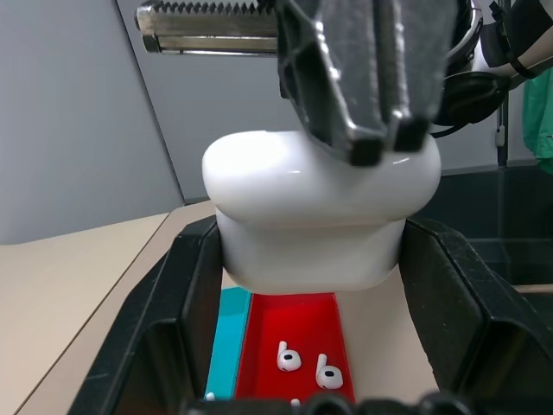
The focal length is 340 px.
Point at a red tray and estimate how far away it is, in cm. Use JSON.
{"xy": [277, 323], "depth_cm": 29.3}
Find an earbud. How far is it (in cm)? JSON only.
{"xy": [329, 375], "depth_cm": 23.1}
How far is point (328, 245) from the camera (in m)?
0.085
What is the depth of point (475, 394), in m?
0.064
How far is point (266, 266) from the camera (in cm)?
8.8
